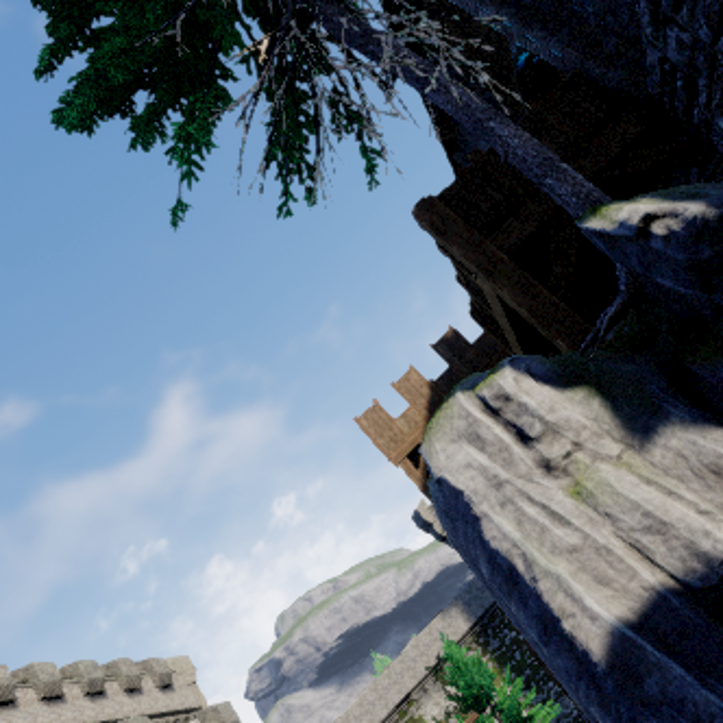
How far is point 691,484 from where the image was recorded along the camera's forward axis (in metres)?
3.42

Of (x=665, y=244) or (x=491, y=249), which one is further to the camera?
(x=491, y=249)

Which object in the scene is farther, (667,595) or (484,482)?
(484,482)

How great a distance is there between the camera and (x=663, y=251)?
3540 mm

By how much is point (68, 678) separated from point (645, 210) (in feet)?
145

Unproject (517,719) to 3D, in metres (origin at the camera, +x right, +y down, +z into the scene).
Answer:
(8.32, 18.11, 36.75)

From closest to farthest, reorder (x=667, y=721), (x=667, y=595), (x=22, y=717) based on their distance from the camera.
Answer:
(x=667, y=721) → (x=667, y=595) → (x=22, y=717)

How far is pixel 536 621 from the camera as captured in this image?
3.49m

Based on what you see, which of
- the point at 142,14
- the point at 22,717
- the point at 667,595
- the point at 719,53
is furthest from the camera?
the point at 22,717

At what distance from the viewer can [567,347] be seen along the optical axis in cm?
702

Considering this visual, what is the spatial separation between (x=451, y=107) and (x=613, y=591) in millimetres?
4016

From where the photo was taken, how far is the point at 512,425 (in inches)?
170

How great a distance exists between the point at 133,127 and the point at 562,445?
6471mm

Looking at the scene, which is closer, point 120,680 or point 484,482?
point 484,482

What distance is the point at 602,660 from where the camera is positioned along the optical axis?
10.0 feet

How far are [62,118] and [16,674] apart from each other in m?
38.8

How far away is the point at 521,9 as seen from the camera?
8.79 metres

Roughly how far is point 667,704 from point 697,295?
2020 millimetres

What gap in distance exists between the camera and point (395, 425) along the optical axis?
26195 mm

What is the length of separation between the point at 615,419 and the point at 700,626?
1317 millimetres

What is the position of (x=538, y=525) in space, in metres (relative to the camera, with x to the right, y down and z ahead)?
(0.97, 0.86, 3.68)

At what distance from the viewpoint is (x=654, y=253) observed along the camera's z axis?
363 cm

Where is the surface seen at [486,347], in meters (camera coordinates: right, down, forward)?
(4.88, -0.61, 25.89)
